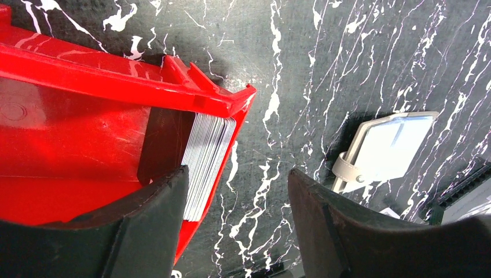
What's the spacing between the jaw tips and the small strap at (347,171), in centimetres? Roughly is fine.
18 centimetres.
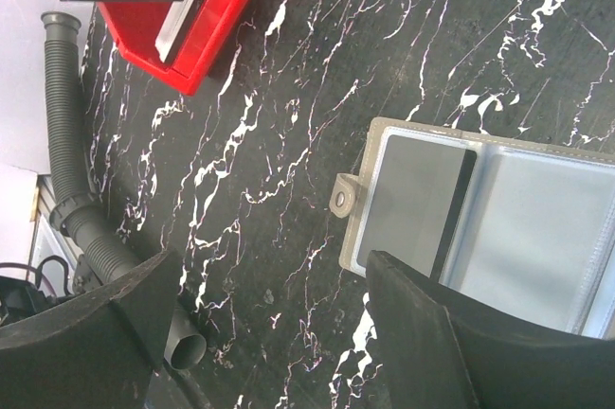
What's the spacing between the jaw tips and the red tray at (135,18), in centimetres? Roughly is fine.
32 centimetres.
